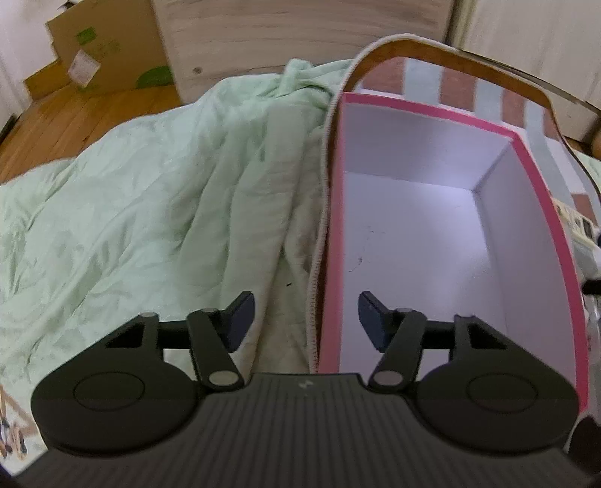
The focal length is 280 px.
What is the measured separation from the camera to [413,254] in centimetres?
27.0

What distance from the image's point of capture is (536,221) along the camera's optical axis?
211mm

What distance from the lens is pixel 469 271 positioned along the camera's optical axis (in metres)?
0.263

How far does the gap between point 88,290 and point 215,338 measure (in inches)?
10.99

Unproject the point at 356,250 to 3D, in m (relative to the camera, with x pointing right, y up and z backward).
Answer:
(0.051, -0.012, -0.271)

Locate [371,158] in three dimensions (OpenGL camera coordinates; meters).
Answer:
(0.071, 0.083, -0.282)

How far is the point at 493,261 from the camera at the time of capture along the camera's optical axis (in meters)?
0.269

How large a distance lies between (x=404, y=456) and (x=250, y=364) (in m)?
0.206

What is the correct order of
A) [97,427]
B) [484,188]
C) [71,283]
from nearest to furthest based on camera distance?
[97,427] < [71,283] < [484,188]

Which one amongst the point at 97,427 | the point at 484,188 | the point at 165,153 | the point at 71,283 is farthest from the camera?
the point at 165,153

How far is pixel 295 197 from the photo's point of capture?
306mm

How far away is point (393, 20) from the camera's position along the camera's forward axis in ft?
1.006

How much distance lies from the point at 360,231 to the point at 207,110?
0.251m

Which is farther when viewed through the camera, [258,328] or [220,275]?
[220,275]

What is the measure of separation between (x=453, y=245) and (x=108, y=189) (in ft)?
1.450

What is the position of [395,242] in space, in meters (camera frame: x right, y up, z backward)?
(0.093, -0.005, -0.277)

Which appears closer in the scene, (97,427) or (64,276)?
(97,427)

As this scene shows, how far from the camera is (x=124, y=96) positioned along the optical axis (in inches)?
19.00

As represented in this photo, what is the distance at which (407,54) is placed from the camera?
0.340 m

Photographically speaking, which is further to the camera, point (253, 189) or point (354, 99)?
point (253, 189)

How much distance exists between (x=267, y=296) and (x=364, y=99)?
0.666ft

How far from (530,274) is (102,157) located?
1.938ft

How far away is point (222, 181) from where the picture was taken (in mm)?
305
